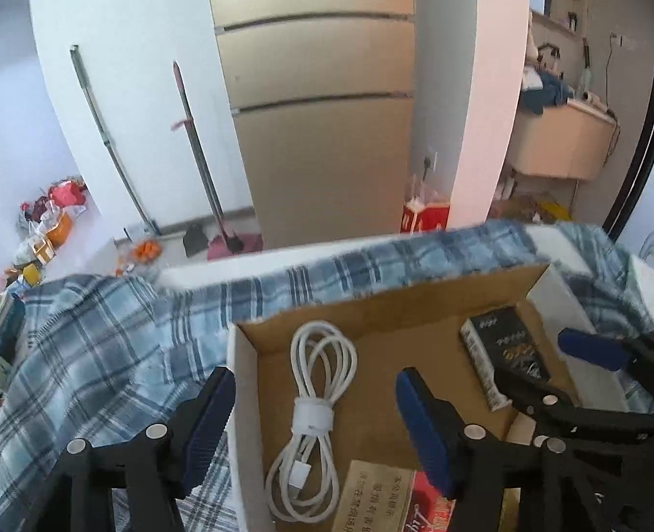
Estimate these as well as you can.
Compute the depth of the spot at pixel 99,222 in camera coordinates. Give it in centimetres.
171.1 cm
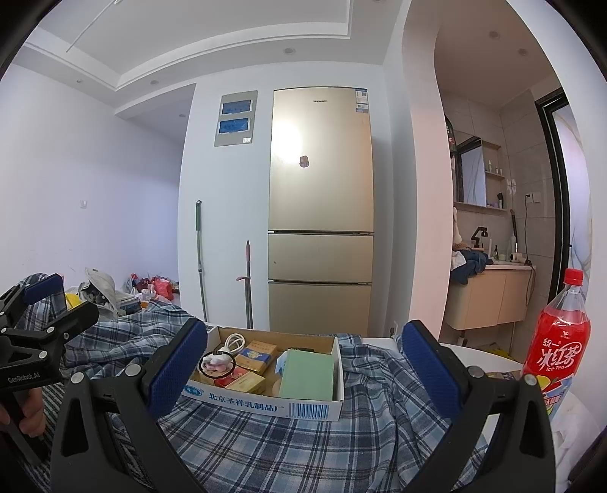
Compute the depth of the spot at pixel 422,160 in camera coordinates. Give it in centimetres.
109.6 cm
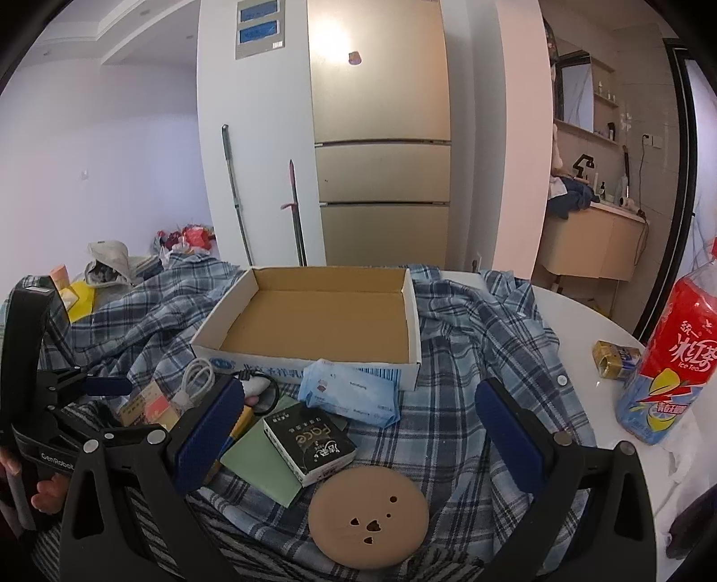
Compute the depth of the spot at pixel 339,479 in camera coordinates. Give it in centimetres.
16.4 cm
